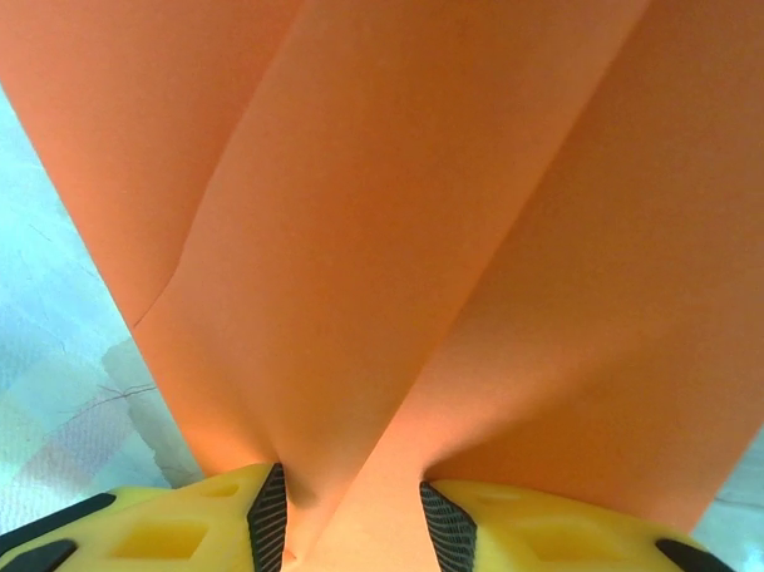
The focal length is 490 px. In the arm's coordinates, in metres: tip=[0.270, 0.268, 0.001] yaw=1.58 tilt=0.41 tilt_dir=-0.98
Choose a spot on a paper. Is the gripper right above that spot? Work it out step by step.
Paper: at (375, 226)
Going straight down, the gripper lands at: (365, 487)
Gap right in the image ~ 0.000 m
Gap up in the image ~ 0.054 m
Image right, in the arm's axes = (cos(yaw), sin(yaw)) = (cos(1.58), sin(1.58)) = (-0.009, 1.000)
Image up, in the arm's axes = (-sin(yaw), cos(yaw)) = (-1.000, -0.009)
Move = gap right * image right + gap up * image up = 0.000 * (-0.009, 1.000) + 0.054 * (-1.000, -0.009) = (-0.054, 0.000) m
Target = tip + move = (0.270, 0.268) + (-0.054, 0.000) = (0.216, 0.268) m
Length of the move = sqrt((-0.054)**2 + 0.000**2) = 0.054 m
Lined up (within 0.02 m)? 0.054 >= 0.02, so no
